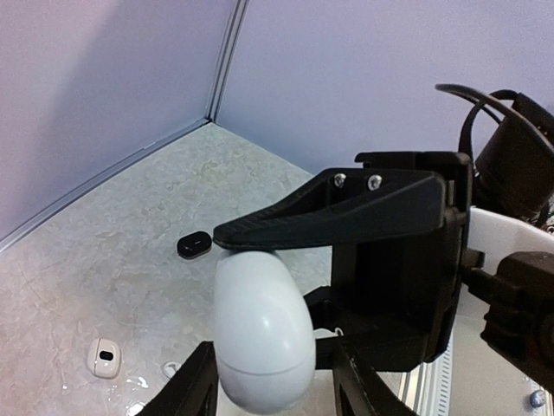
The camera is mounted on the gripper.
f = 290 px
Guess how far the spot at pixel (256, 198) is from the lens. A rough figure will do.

676 millimeters

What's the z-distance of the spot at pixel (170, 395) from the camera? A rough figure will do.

61 millimeters

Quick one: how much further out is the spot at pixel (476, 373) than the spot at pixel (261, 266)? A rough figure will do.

390 millimeters

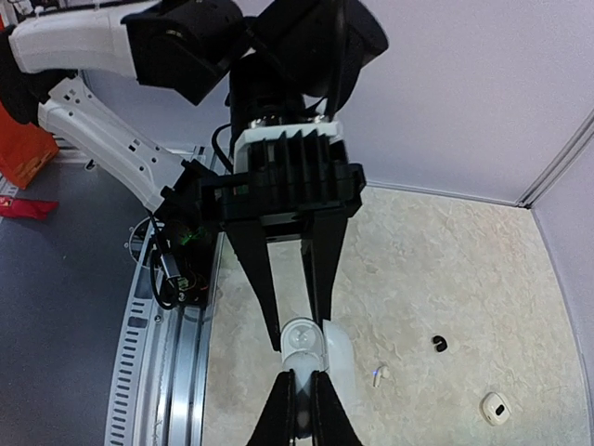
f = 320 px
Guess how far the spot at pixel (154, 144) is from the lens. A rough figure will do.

342 millimeters

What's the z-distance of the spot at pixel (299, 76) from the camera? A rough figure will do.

186 millimeters

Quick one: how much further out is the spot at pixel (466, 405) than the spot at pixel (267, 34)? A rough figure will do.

199 millimeters

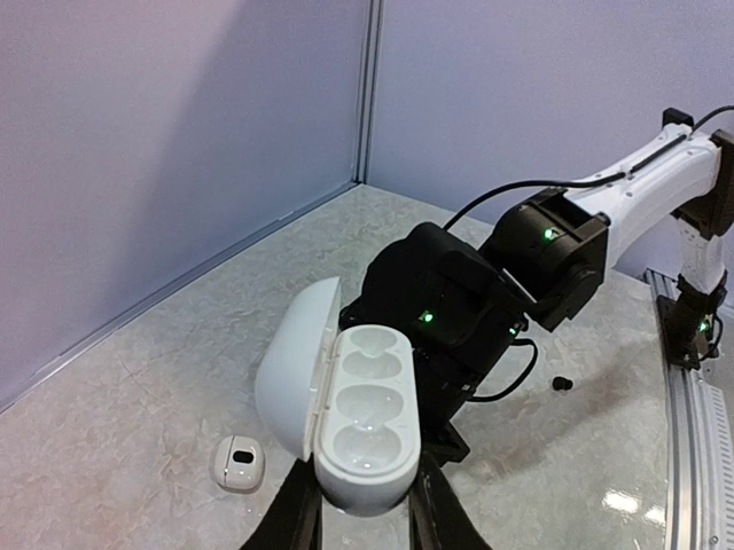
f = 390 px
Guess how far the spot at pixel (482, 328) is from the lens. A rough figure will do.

259 millimeters

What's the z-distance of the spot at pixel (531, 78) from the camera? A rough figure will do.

672 millimeters

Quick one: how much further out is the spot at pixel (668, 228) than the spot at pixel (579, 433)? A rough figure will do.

281 millimeters

